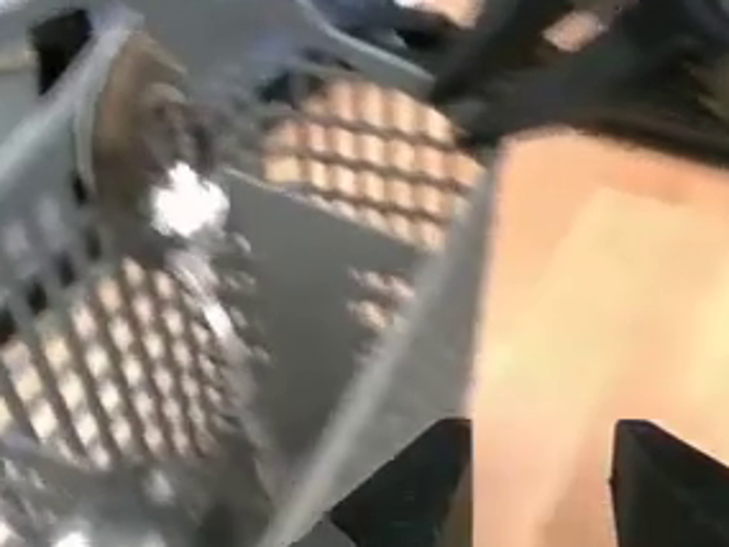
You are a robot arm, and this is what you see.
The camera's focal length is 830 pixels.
I want to know how far the spot at (558, 428) is from the spot at (576, 320). Use cm. Leave out the unit. 6.8
is the spot at (553, 517) behind the spot at (433, 443) depth-wise
Write 1 for yes and 0 for no. 1
What is the depth value of the spot at (576, 320)? Use cm. Leave out the unit. 38.0
I'm wondering how far the spot at (433, 443) is from the spot at (264, 364). Use cm. Leave out the unit. 18.4
please estimate depth for the spot at (558, 428)
Use cm. Leave out the unit. 33.0
For this image, determine the depth of the spot at (239, 274). Use cm. Leave out the unit. 25.8
